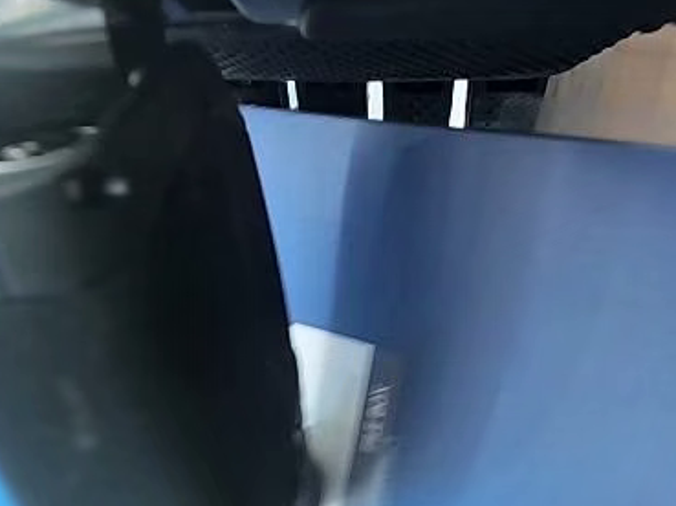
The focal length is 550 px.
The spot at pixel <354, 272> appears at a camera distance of 10.4 centimeters.
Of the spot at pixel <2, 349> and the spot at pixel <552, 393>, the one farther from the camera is the spot at pixel <552, 393>.
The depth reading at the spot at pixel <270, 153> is 9.0 centimeters.
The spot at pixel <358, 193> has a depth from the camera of 8.7 centimeters.
